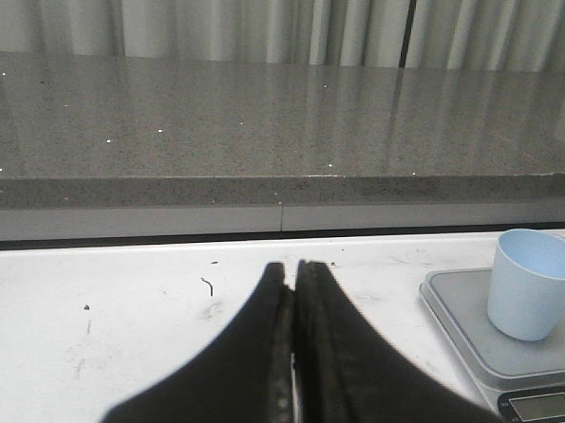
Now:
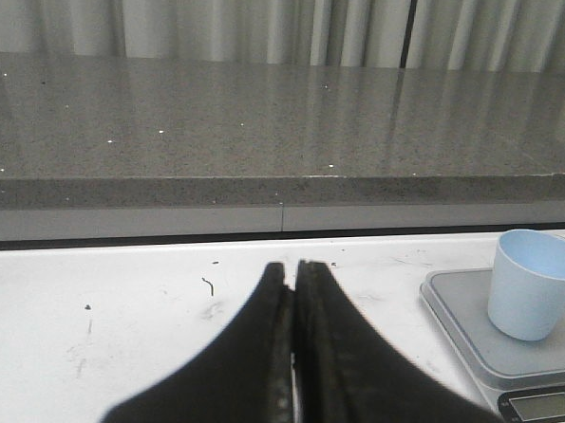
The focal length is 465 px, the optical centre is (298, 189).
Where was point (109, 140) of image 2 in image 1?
[108, 140]
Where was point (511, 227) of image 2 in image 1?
[510, 226]
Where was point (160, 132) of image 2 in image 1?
[159, 131]
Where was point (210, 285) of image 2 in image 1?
[209, 285]
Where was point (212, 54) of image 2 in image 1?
[211, 53]
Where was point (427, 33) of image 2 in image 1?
[427, 33]
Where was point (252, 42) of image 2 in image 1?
[251, 41]
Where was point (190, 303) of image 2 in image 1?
[189, 304]
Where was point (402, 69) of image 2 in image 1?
[401, 69]
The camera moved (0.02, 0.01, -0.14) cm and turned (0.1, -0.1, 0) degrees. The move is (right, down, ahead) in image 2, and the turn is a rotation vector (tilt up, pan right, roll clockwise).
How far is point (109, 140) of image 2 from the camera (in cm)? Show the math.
Match in image 1: (108, 140)
Lens distortion: small
Corrected for the turn = (108, 140) rotated by (-0.1, 0.1, 0) degrees = (109, 141)
Shift in y = 141 − 140 = 1 px, too small to triangulate
Estimated depth ≈ 64.1 cm
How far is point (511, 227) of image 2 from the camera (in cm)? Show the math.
Match in image 1: (510, 226)
Lens distortion: small
Corrected for the turn = (510, 226) rotated by (-0.1, 0.1, 0) degrees = (511, 227)
Shift in x = 511 − 511 = 0 px, too small to triangulate
Estimated depth ≈ 68.7 cm
